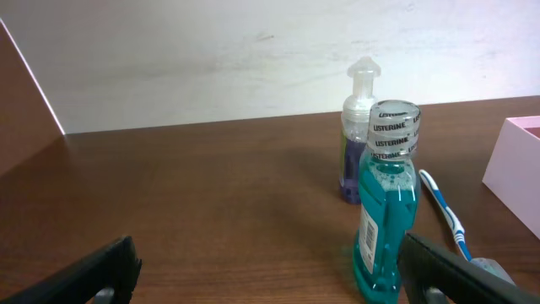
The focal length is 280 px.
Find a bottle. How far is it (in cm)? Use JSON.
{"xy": [389, 181], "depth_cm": 18.4}
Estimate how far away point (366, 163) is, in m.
0.20
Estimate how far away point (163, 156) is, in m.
0.52
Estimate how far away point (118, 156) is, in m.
0.54
